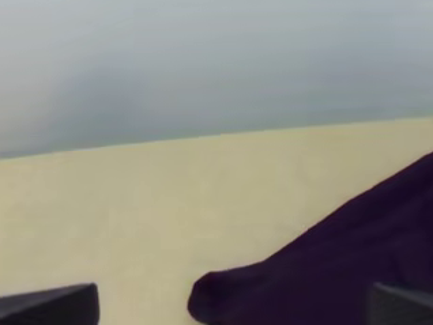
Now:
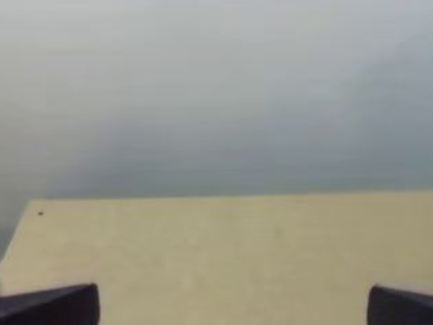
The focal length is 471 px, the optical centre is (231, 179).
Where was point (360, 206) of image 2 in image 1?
[311, 142]
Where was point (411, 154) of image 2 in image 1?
[368, 85]
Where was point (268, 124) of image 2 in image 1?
[216, 63]
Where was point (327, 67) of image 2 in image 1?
[272, 1]
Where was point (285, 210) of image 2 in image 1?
[233, 150]
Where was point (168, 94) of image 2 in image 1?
[110, 40]
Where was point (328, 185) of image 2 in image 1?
[283, 121]
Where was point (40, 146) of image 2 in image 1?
out of view
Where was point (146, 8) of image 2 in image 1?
out of view
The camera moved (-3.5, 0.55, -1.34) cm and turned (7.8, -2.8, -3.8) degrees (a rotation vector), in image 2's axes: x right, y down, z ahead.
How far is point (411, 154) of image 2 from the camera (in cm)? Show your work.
Same point in image 1: (368, 85)
Lens distortion: too large to triangulate
Depth ~ 67.7 cm
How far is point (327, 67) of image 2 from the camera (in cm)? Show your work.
Same point in image 1: (272, 1)
Lens distortion: too large to triangulate
Depth ~ 60.5 cm
